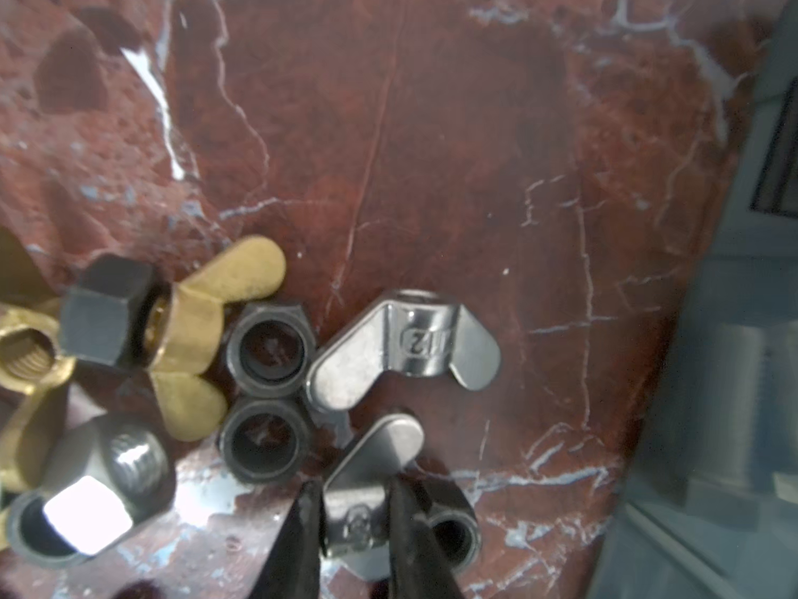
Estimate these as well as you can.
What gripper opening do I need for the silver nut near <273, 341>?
2.0 centimeters
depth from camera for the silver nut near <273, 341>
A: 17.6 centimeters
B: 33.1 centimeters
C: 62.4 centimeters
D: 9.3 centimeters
D
